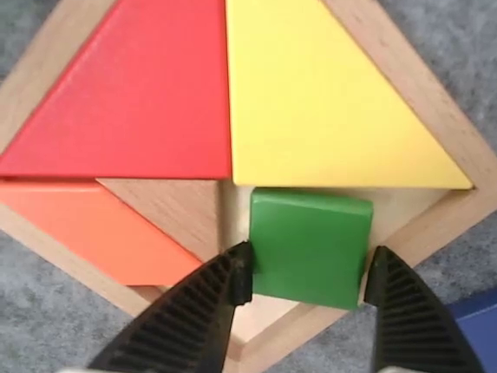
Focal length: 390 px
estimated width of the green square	3.6 cm.
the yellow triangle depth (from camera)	10.8 cm.
